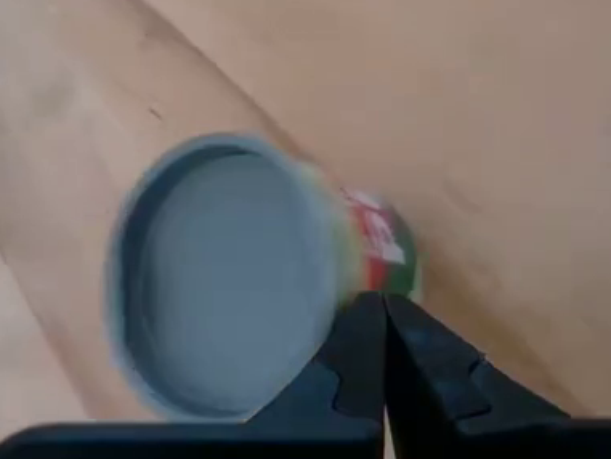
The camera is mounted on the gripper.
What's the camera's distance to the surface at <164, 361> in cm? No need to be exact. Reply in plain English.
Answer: The depth is 13 centimeters.
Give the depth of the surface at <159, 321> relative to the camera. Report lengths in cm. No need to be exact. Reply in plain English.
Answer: 13 centimeters.
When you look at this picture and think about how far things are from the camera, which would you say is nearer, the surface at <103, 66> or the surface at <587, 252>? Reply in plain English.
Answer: That's the surface at <587, 252>.
